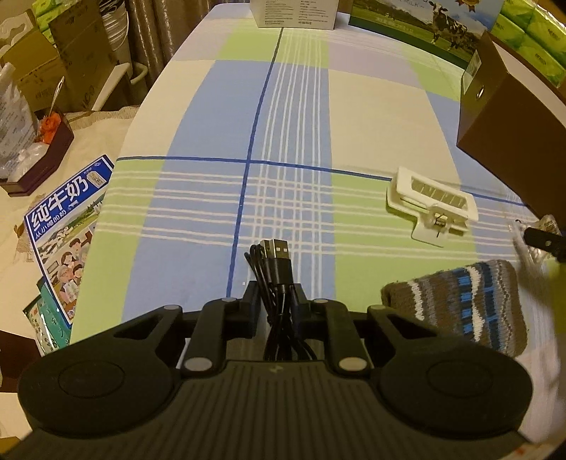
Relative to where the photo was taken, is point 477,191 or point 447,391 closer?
point 447,391

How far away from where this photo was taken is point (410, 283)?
0.160 meters

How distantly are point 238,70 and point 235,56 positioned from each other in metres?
0.040

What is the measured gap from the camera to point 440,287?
155mm

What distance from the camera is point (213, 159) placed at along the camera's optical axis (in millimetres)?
218

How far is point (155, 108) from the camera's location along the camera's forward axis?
245 millimetres

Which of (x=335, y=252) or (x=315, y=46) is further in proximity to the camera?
(x=315, y=46)

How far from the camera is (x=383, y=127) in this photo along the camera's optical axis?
250 mm

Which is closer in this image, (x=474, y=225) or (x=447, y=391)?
(x=447, y=391)

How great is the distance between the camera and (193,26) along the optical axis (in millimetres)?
1073

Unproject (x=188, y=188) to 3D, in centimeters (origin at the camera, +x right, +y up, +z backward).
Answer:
(-7.1, 3.0, -20.4)

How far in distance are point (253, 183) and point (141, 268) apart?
0.109 m

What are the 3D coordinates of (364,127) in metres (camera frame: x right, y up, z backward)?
(0.090, 0.101, -0.247)

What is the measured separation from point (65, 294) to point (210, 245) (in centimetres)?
29.9

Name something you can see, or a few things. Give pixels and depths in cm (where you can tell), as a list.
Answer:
- brown box (509, 142)
- coiled black USB cable (274, 262)
- checked tablecloth (248, 117): 24.2 cm

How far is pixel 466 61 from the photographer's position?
34.6 centimetres

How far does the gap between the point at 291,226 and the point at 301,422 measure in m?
0.158

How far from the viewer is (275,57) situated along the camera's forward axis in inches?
11.72
